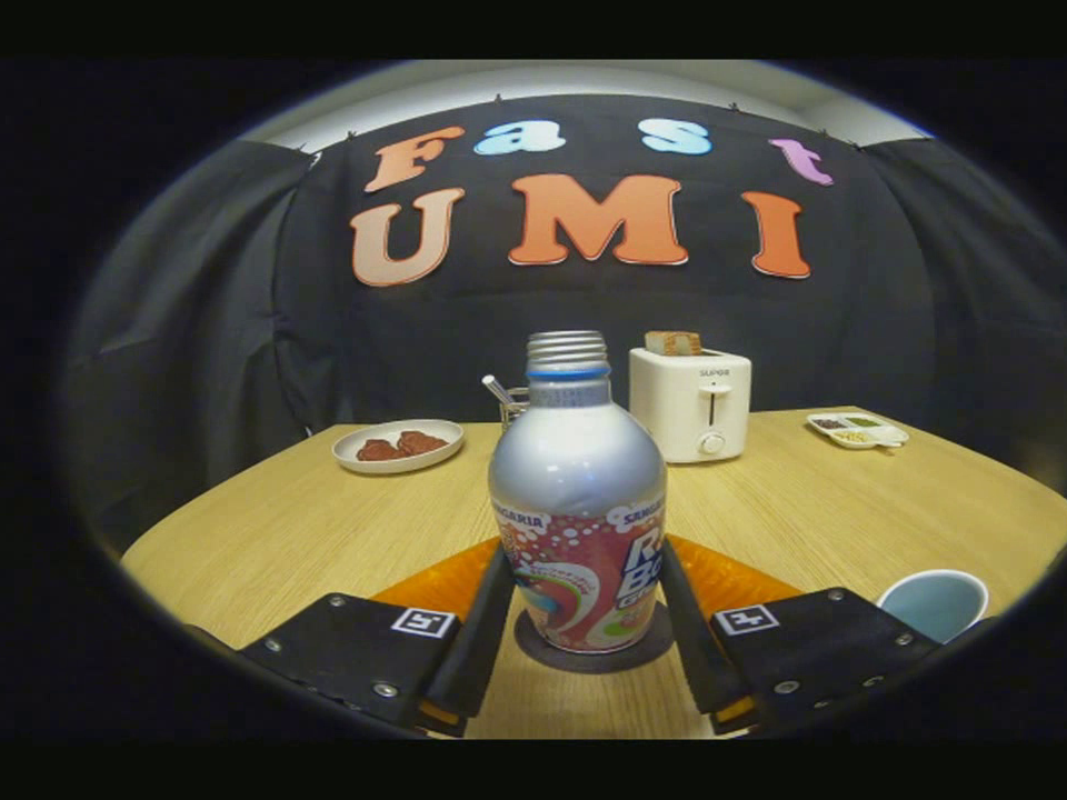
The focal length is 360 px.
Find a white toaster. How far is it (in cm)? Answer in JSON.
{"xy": [686, 387], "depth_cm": 39.2}
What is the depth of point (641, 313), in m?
0.650
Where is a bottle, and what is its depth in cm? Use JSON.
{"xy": [578, 465], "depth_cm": 10.2}
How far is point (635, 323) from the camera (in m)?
0.659
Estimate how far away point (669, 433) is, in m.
0.406
